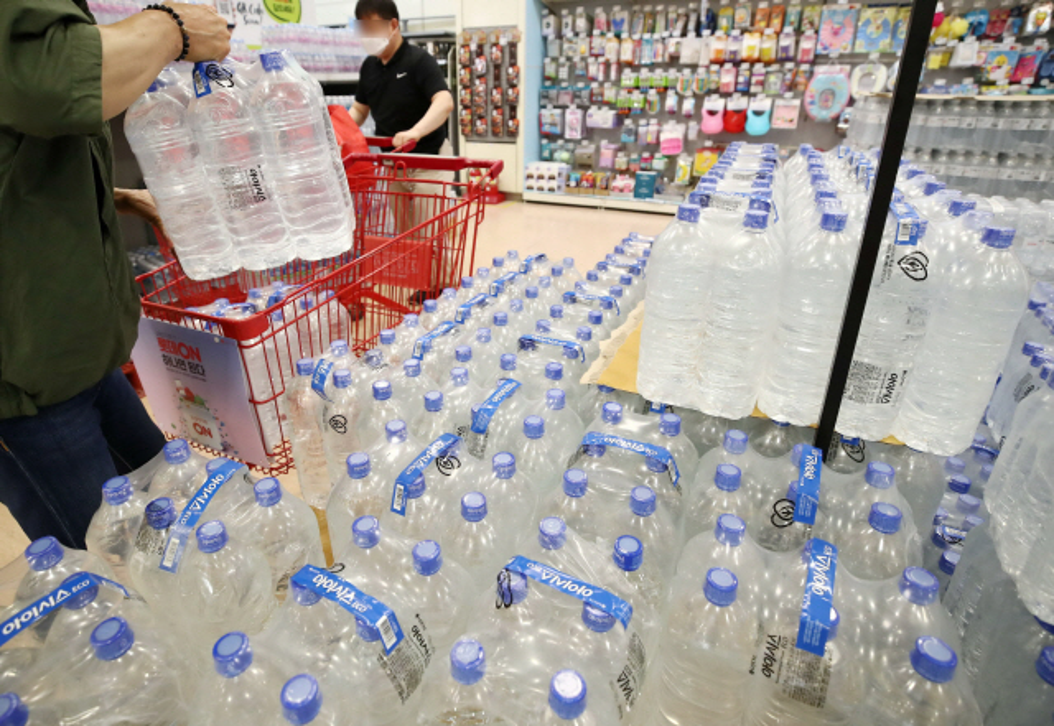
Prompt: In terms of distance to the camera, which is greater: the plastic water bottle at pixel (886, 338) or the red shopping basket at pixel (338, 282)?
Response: The red shopping basket sits farther back.

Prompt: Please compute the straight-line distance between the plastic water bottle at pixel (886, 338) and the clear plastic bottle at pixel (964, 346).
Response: Looks like 117 millimeters.

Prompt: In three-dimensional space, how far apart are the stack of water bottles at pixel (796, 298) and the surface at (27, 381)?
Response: About 969 millimeters apart.

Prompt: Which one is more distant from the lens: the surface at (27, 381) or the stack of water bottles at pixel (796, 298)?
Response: The stack of water bottles at pixel (796, 298) is farther.

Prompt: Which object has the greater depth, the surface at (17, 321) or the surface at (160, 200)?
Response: The farther one is the surface at (160, 200).

